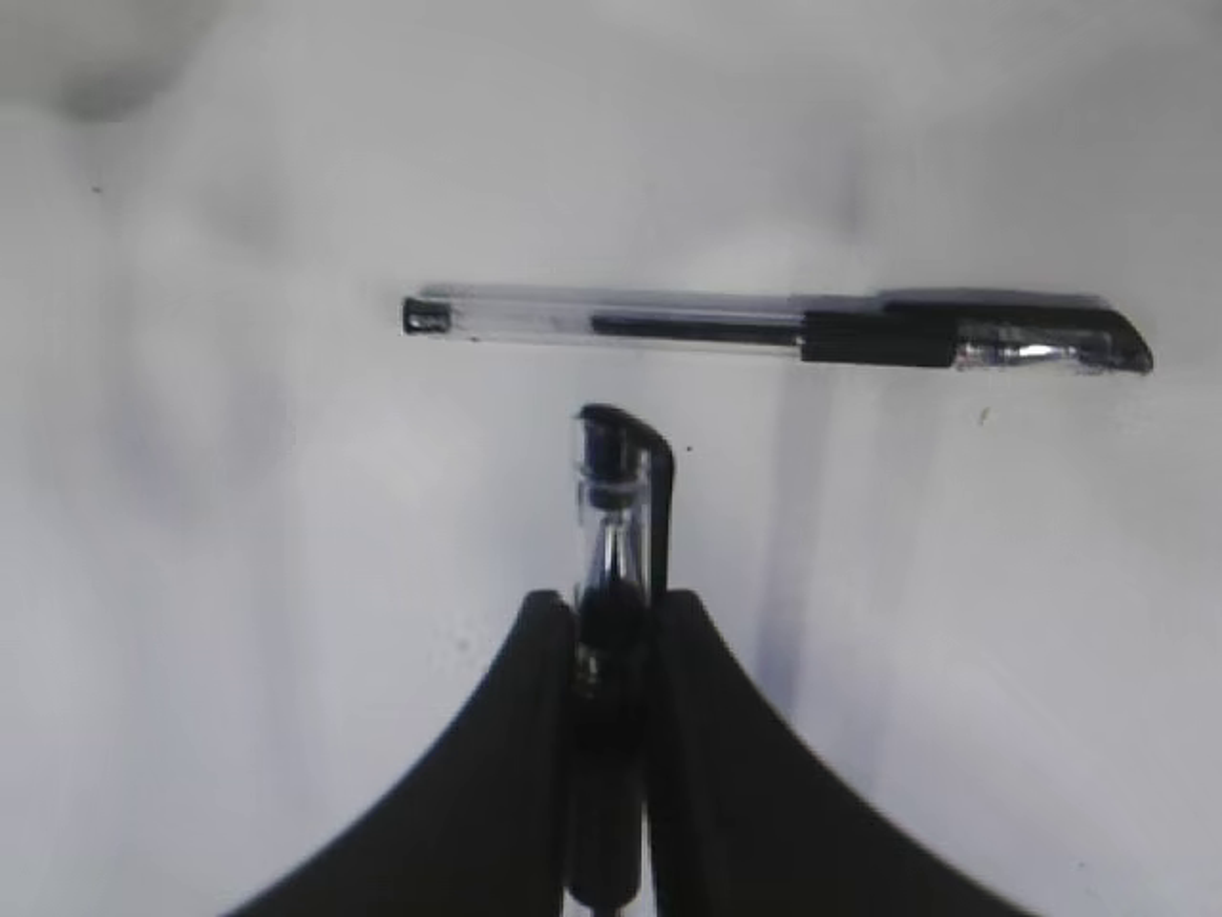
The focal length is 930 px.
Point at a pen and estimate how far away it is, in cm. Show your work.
Pixel: (936, 329)
Opposite edges: (403, 313), (1138, 333)
Size in pixels = √((1138 − 403)² + (333 − 313)²) = 735 px
Actual size ≈ 14.8 cm
Distance from the camera = focal length × actual size ÷ size in pixels = 930 × 14.8 ÷ 735 = 18.7 cm
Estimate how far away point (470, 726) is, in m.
0.085
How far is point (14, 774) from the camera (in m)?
0.232
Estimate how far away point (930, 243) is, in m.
0.190
